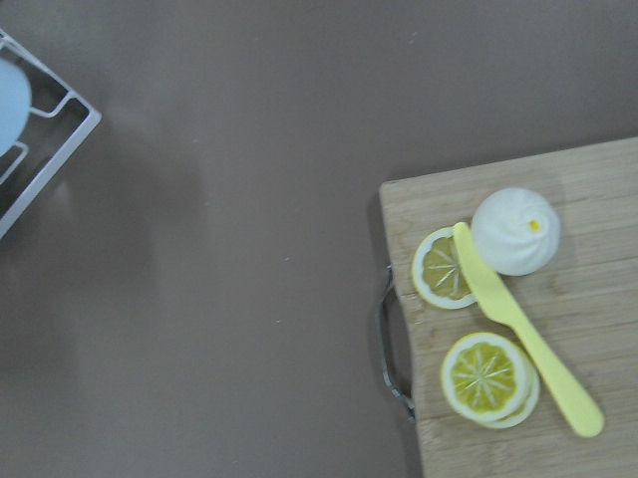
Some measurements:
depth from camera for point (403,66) 14.5 inches
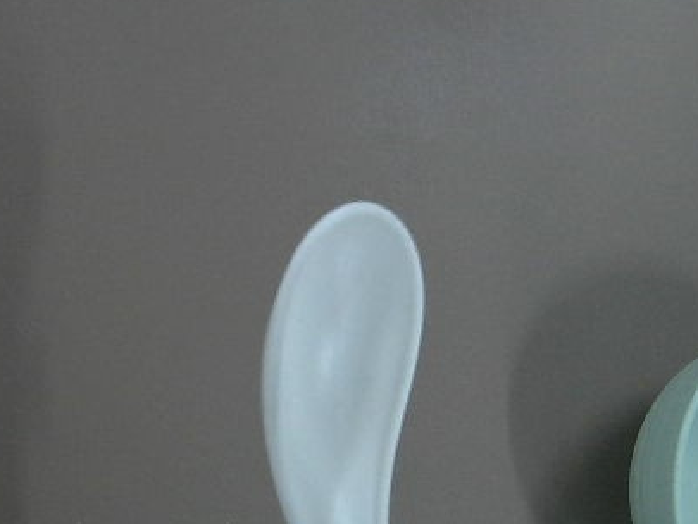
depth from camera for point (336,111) 12.6 inches
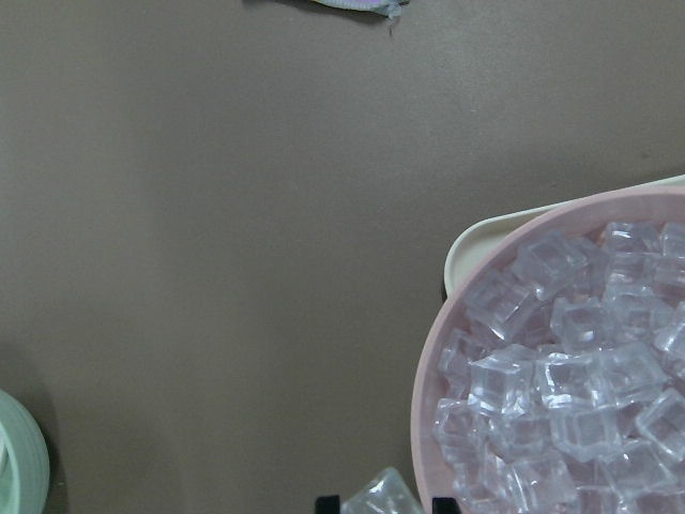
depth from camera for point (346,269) 12.6 inches
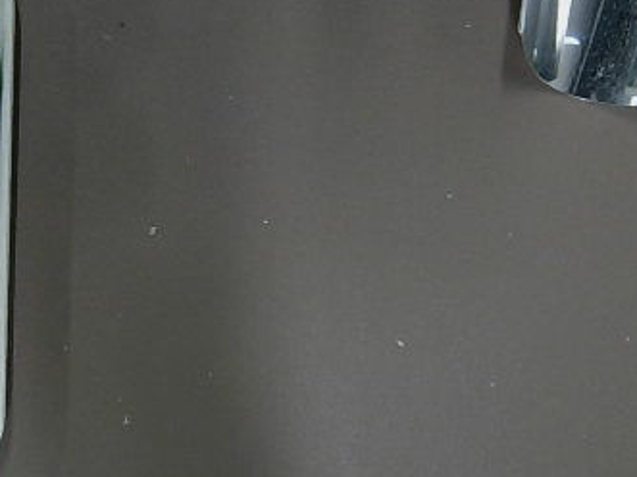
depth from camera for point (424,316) 13.6 inches
